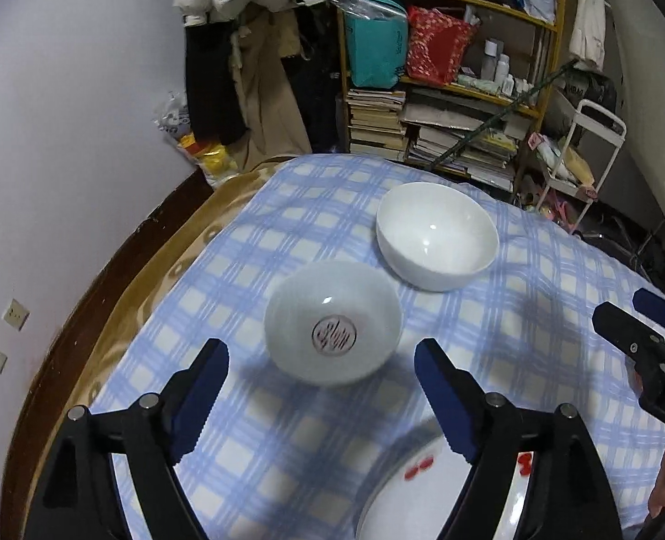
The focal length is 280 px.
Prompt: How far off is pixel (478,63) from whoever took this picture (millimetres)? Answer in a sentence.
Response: From the viewpoint of this photo, pixel (478,63) is 679 millimetres away.

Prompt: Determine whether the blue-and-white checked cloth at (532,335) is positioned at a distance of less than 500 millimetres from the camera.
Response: Yes.

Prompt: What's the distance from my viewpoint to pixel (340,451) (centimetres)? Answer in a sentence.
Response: Measured from the camera, pixel (340,451) is 20.4 centimetres away.

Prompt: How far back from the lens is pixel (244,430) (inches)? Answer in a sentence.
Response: From where the picture was taken, pixel (244,430) is about 8.5 inches away.

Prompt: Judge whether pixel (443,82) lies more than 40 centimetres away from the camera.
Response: Yes.

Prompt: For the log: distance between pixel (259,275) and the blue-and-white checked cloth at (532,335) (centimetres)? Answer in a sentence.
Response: distance from pixel (259,275) to the blue-and-white checked cloth at (532,335) is roughly 31.6 centimetres

